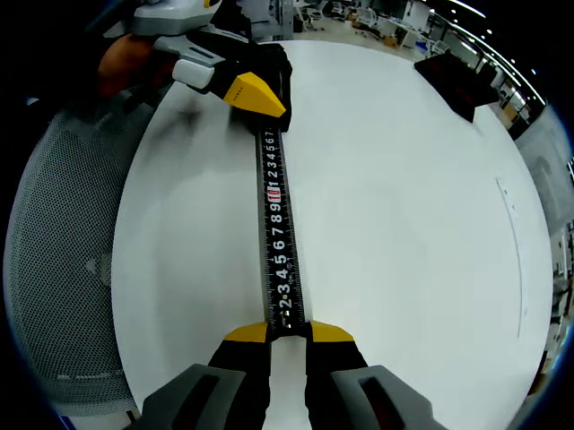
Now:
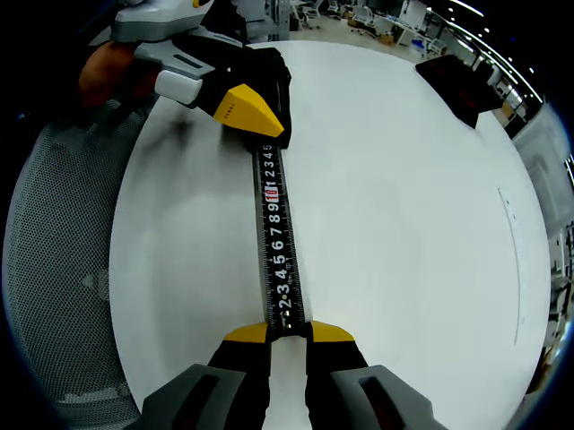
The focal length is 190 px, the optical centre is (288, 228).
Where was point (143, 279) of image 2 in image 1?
[145, 251]
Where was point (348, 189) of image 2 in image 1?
[344, 170]
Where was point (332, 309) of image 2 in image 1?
[328, 280]
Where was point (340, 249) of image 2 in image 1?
[336, 222]
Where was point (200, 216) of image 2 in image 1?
[205, 191]
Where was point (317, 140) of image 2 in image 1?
[316, 127]
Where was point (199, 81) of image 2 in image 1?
[212, 69]
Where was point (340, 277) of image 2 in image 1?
[336, 249]
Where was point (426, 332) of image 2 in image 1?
[425, 313]
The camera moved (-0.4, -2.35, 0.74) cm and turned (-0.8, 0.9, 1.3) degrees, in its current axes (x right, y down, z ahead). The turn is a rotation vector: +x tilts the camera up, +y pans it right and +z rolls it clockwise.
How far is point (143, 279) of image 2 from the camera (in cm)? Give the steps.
In image 1: (145, 251)
Lens distortion: too large to triangulate
Depth by eye ≈ 13.2 cm
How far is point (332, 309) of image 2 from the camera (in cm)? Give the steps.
In image 1: (328, 280)
Lens distortion: too large to triangulate
Depth by eye ≈ 12.9 cm
